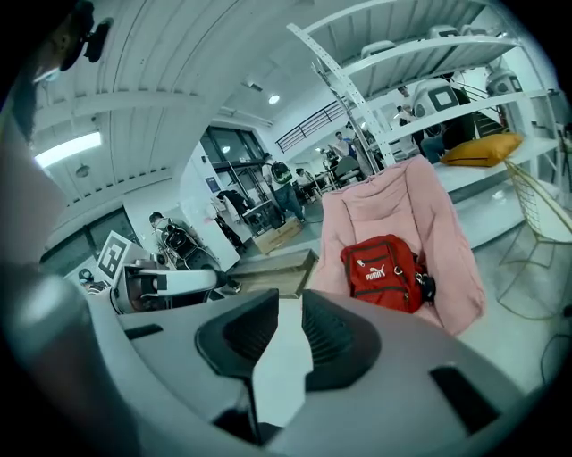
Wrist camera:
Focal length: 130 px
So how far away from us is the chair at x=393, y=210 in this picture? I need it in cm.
56.1 cm.

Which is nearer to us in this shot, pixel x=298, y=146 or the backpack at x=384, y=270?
The backpack at x=384, y=270.

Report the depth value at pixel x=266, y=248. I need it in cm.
213.2 cm.

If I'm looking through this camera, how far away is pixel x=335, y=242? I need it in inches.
26.7 in.

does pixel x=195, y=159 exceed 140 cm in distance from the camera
Yes.

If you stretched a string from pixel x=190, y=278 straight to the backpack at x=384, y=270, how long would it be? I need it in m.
0.587 m.

